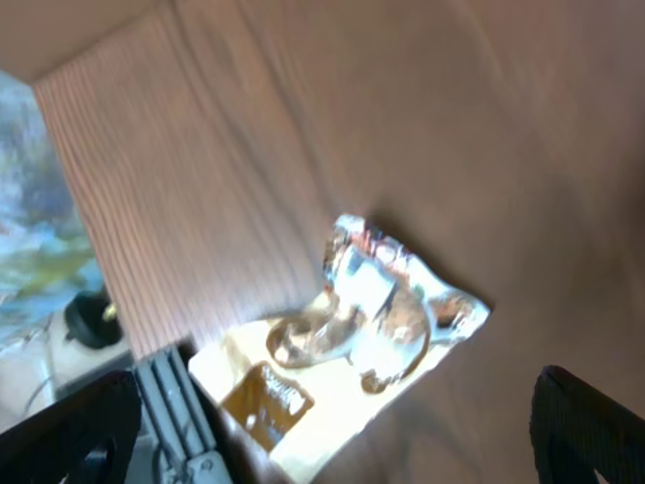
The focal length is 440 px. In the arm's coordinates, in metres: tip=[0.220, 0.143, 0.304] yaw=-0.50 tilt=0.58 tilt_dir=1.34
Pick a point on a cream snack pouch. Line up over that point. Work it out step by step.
Cream snack pouch: at (303, 371)
Going straight down, the gripper lands at: (368, 317)
Gap right in the image ≈ -0.059 m
Gap up in the image ≈ -0.052 m
Image right, in the arm's axes = (cos(yaw), sin(yaw)) = (cos(-0.50), sin(-0.50)) = (0.878, -0.479)
Image up, in the arm's axes = (-sin(yaw), cos(yaw)) = (0.479, 0.878)
Move = gap right × image right + gap up × image up = -0.059 × (0.878, -0.479) + (-0.052) × (0.479, 0.878) = (-0.077, -0.017) m
Target = tip + move = (0.220, 0.143) + (-0.077, -0.017) = (0.143, 0.126) m
Distance to move = √((-0.077)² + (-0.017)²) = 0.079 m
Lined up before moving (within 0.02 m)? 0.079 ≥ 0.02, so no
